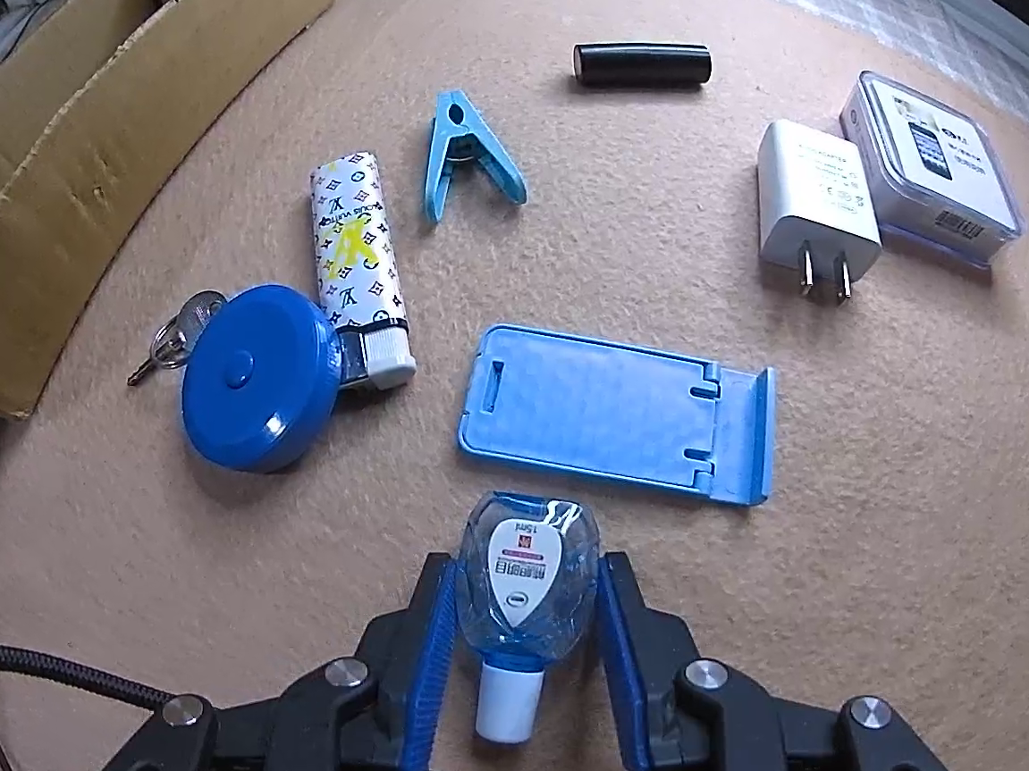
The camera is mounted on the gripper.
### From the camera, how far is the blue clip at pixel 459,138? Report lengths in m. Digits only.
0.157

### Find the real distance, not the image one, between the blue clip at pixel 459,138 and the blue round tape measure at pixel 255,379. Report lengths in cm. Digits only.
9.7

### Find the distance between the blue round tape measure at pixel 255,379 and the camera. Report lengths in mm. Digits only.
125

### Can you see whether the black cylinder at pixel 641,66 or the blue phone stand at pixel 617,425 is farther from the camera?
black cylinder

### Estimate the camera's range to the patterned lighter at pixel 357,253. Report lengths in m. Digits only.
0.144

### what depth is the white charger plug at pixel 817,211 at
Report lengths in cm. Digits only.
13.4

